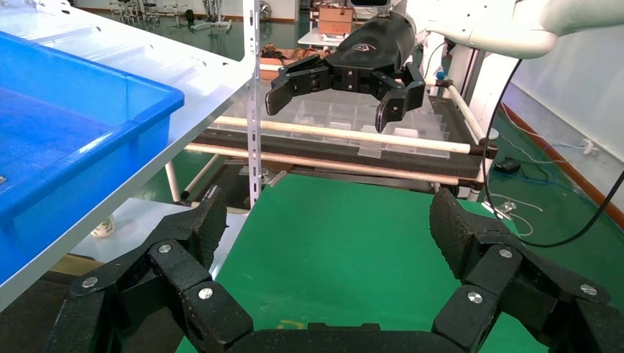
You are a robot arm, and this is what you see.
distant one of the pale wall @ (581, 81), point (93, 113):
pale wall @ (581, 81)
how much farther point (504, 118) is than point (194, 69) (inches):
102.2
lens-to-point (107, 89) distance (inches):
14.4
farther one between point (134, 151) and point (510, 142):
point (510, 142)
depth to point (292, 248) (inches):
24.5
